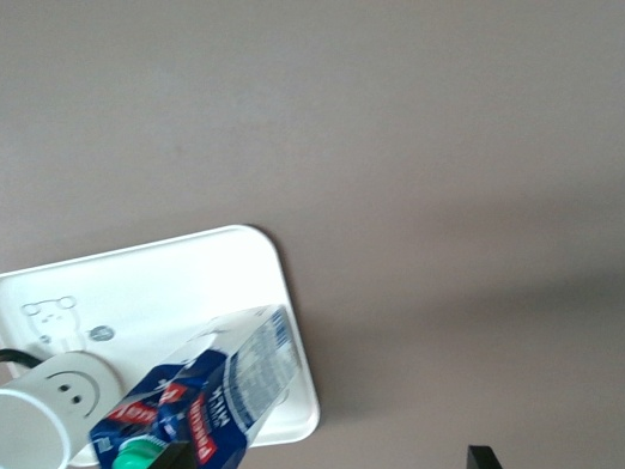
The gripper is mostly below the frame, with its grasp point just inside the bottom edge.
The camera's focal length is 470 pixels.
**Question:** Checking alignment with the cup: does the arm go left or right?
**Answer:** To line up with the cup, the gripper must shift left.

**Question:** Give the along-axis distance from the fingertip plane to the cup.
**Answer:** In the gripper's forward direction, the gap from the tips to the cup measures 26.2 centimetres.

